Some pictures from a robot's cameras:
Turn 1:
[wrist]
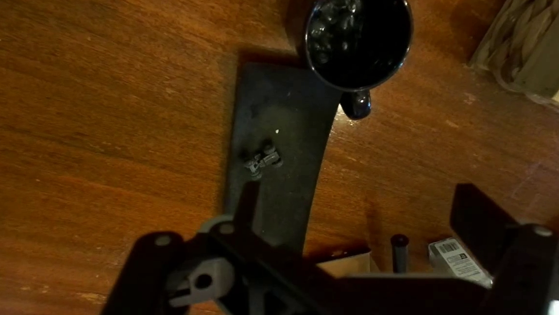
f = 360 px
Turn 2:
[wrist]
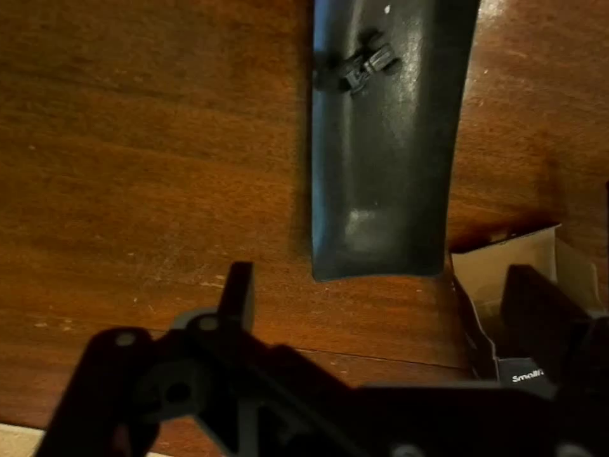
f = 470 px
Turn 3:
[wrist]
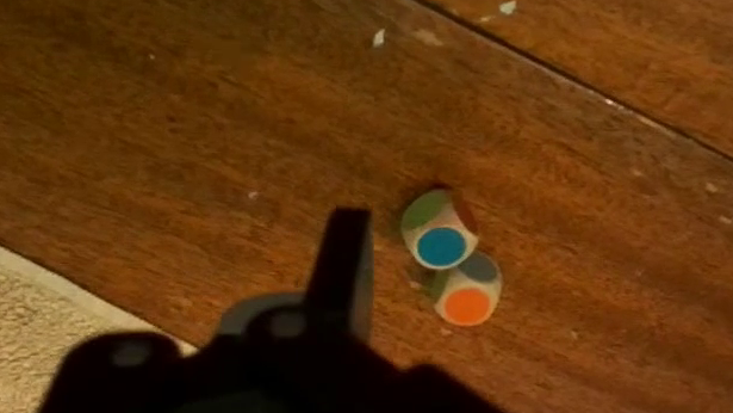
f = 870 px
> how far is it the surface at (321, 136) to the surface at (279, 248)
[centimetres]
4.9
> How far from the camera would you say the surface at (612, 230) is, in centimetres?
30.4
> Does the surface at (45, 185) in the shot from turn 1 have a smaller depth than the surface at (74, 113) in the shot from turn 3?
No.
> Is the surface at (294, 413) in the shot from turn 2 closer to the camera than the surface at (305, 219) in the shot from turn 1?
Yes.
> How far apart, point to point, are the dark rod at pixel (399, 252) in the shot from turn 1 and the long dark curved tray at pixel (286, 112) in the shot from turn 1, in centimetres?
21.5
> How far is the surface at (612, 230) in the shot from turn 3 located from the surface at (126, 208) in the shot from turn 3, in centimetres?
16.8
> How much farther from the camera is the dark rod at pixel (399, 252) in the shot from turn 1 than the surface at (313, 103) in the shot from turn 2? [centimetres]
11.0
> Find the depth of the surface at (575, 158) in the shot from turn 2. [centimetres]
35.8
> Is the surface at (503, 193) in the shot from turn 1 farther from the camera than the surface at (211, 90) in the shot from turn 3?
Yes.
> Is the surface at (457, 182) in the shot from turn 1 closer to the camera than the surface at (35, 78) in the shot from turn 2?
No.
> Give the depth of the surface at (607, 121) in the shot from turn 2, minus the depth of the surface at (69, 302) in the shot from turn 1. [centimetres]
-11.1
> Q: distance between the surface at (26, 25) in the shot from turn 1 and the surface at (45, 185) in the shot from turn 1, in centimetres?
16.1
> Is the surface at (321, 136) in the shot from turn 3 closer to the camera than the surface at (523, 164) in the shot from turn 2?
Yes.
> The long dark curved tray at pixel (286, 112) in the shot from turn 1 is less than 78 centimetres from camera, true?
Yes.
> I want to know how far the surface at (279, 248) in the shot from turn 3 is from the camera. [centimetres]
31.3
